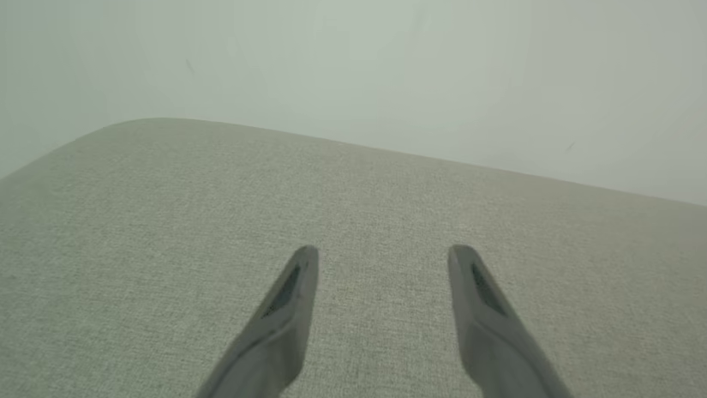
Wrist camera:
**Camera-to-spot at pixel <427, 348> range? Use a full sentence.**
The depth at the spot at pixel <427, 348> is 221 mm.

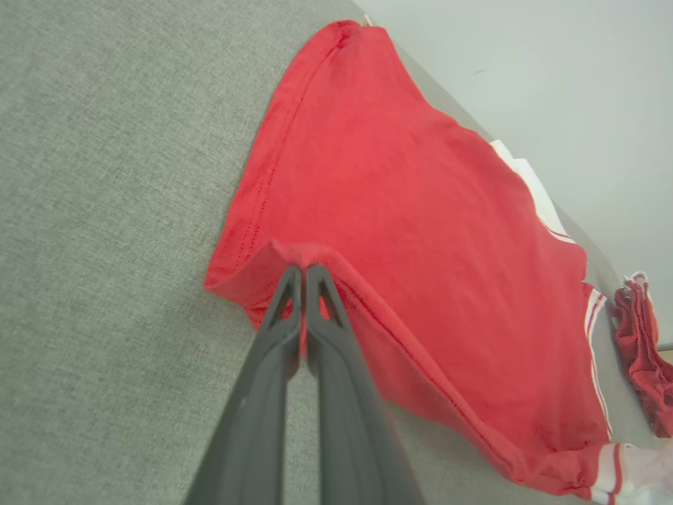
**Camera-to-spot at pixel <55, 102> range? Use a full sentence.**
The depth at the spot at pixel <55, 102> is 134 mm.

